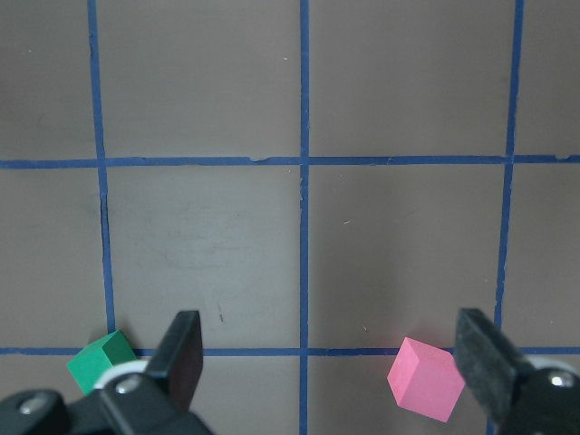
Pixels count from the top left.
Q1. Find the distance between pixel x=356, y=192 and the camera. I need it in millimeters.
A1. Estimated at 495 mm.

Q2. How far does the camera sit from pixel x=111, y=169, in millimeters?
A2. Its depth is about 492 mm.

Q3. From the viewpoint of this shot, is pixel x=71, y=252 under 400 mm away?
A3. no

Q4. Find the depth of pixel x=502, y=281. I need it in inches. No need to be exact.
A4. Somewhere near 20 in.

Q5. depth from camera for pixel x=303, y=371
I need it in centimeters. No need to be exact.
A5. The depth is 53 cm.

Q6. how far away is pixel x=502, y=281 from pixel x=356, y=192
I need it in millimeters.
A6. About 208 mm, straight-line.

